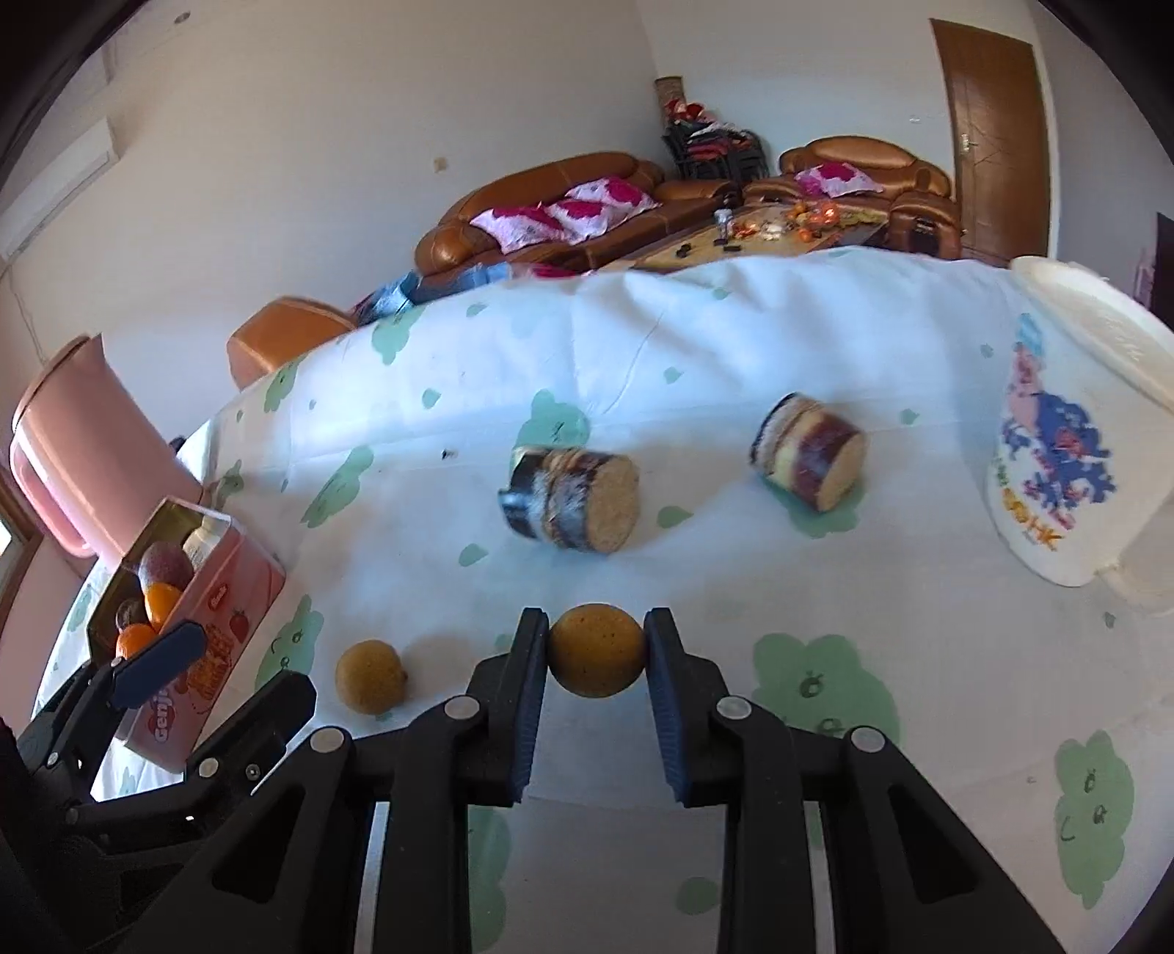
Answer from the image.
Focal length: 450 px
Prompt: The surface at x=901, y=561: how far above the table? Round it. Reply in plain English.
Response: It's 0 in up.

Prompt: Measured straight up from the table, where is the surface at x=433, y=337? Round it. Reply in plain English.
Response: It's 2 in up.

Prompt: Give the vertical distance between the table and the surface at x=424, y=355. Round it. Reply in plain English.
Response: It's 2 in up.

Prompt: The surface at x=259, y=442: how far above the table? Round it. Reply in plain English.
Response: It's 1 in up.

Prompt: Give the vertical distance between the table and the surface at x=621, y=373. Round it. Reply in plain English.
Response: It's 1 in up.

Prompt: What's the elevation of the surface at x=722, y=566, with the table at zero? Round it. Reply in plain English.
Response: Its height is 0 in.

